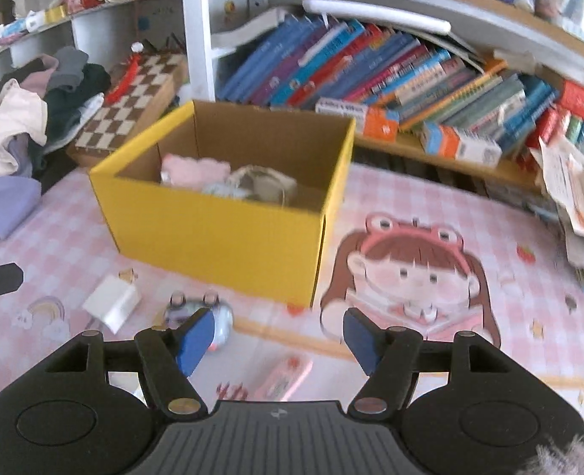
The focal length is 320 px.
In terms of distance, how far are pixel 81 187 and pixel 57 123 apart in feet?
0.528

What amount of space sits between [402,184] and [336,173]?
26.0 centimetres

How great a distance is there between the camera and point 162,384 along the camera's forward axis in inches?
2.38

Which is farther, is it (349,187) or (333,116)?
(349,187)

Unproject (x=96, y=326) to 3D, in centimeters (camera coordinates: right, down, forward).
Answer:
(-19.9, 9.2, 27.1)

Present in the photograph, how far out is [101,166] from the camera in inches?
10.94

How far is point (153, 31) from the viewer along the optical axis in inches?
28.38

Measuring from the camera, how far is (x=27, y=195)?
370 millimetres

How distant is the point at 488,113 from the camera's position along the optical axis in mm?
462

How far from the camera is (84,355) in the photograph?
6.8 cm

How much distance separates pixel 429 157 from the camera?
493 millimetres

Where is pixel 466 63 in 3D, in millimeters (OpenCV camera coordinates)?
(310, -304, 434)

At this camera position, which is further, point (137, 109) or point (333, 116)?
point (137, 109)

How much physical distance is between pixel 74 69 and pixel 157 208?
0.519 m

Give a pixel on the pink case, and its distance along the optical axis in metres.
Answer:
[285, 376], 0.236 metres

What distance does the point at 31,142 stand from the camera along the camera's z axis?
16.39 inches

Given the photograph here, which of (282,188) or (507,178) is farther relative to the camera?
(507,178)

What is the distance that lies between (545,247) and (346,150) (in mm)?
375
